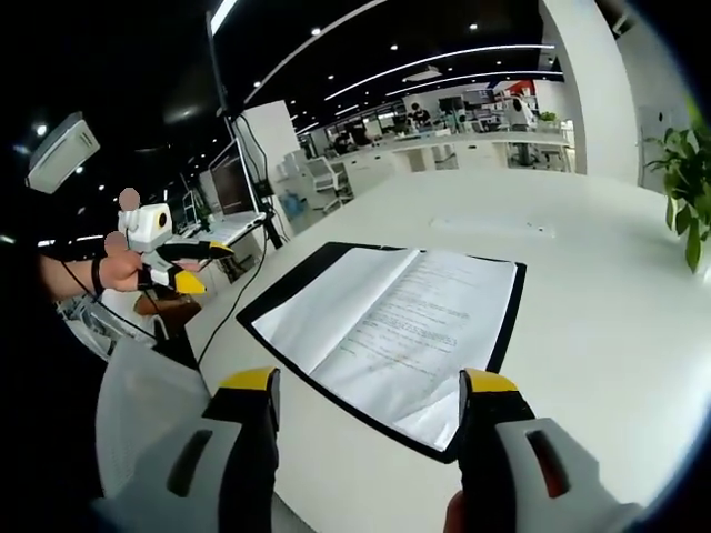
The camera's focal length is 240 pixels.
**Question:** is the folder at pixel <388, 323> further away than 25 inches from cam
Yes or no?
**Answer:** No.

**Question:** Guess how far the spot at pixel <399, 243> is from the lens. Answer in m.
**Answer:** Roughly 0.516 meters.

